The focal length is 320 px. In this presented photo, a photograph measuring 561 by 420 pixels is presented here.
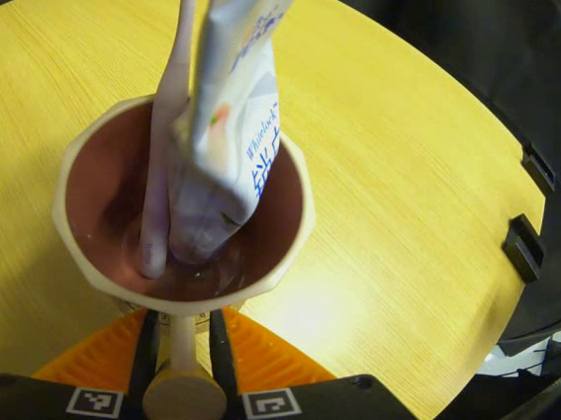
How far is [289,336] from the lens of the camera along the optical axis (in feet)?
0.652

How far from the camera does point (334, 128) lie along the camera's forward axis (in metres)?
0.281

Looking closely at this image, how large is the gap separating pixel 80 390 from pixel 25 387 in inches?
0.65

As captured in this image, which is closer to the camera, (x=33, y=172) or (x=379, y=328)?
(x=33, y=172)

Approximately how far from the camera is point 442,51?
64.9 centimetres

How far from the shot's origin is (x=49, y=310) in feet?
0.501

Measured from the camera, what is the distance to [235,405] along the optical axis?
0.072 metres

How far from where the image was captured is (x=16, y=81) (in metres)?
0.195

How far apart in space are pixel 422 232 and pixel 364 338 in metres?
0.116

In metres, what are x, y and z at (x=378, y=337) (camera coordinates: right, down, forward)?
(0.081, 0.110, 0.219)

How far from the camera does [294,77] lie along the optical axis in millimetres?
294

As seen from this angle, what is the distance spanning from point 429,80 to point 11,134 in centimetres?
50.1

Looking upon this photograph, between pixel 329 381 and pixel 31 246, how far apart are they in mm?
198

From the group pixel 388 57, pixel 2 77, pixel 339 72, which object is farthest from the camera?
pixel 388 57

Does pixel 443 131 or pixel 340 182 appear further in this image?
pixel 443 131

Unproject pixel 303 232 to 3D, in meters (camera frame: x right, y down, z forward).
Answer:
(0.007, 0.008, 0.101)

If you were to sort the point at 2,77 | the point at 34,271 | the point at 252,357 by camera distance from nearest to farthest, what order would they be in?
the point at 252,357
the point at 34,271
the point at 2,77

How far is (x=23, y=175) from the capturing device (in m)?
0.174

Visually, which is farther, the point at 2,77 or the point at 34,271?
the point at 2,77

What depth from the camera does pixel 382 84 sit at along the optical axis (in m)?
0.334

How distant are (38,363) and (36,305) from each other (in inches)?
1.82

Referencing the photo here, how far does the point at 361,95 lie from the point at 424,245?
0.597 ft

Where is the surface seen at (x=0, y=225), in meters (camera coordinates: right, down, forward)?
(-0.189, 0.020, 0.156)
